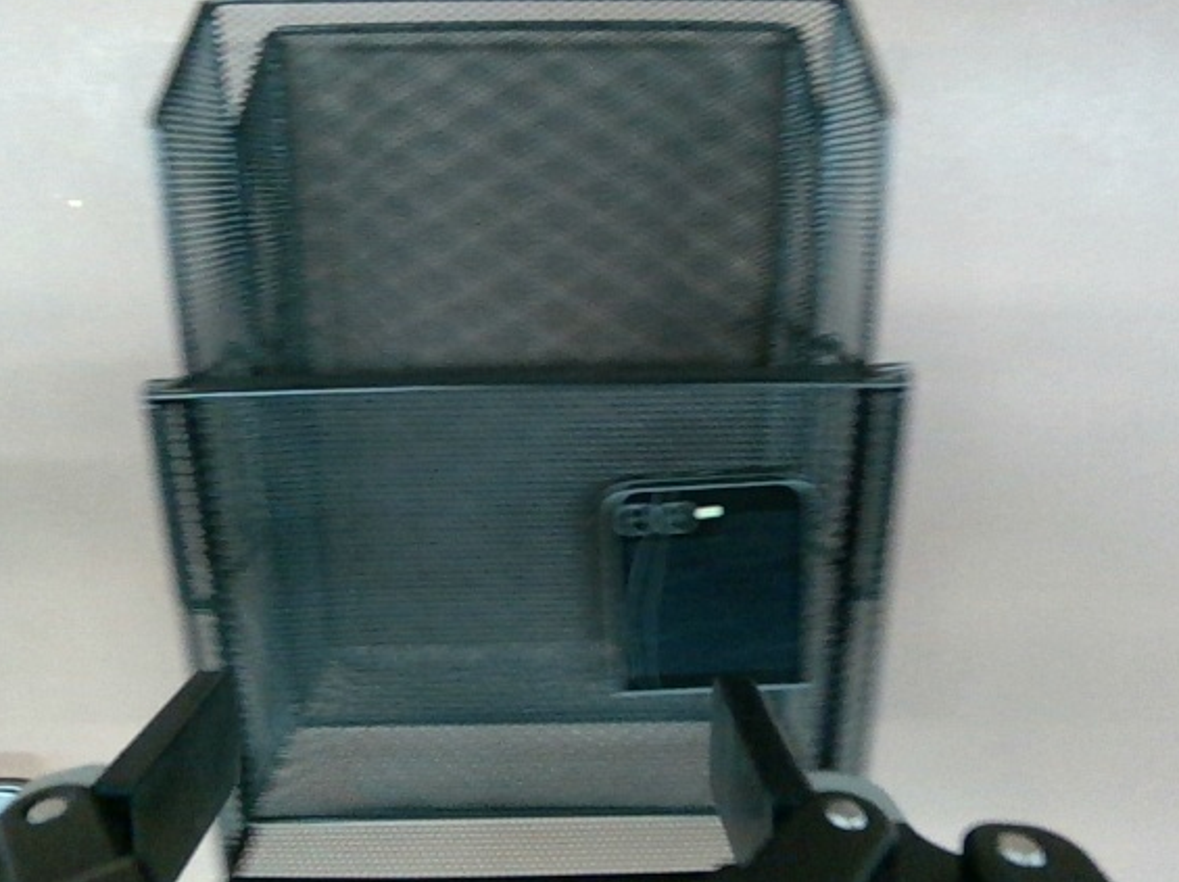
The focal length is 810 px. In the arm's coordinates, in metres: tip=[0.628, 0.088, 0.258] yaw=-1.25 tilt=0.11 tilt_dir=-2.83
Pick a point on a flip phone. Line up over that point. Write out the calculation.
Flip phone: at (708, 584)
Where the gripper would land: (509, 405)
Error right in the picture ≈ 0.074 m
Error up in the picture ≈ -0.036 m
Picture right, in the arm's axes = (cos(yaw), sin(yaw)) = (cos(-1.25), sin(-1.25)) = (0.315, -0.949)
Picture up, in the arm's axes = (-sin(yaw), cos(yaw)) = (0.949, 0.315)
Move = error right × picture right + error up × picture up = 0.074 × (0.315, -0.949) + (-0.036) × (0.949, 0.315) = (-0.011, -0.082) m
New position = tip + move = (0.628, 0.088) + (-0.011, -0.082) = (0.617, 0.006) m
Distance to move = √((-0.011)² + (-0.082)²) = 0.083 m
Already lined up (within 0.02 m)? 0.083 ≥ 0.02, so no
